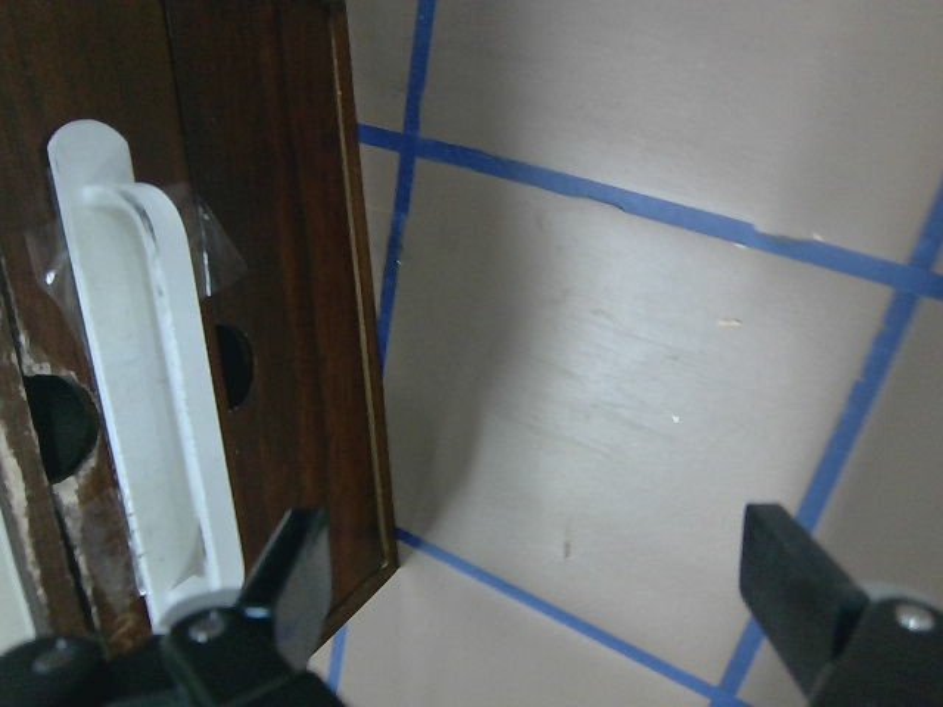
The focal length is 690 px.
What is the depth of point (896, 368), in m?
0.284
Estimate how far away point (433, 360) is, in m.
0.386
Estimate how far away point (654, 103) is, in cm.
29.7
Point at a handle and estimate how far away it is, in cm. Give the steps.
Pixel: (125, 236)
Opposite edges: (101, 124), (202, 593)
Apparent size = √((202 − 101)² + (593 − 124)²) = 480 px
Actual size ≈ 18.3 cm
Depth = focal length × actual size ÷ apparent size = 690 × 18.3 ÷ 480 = 26.3 cm
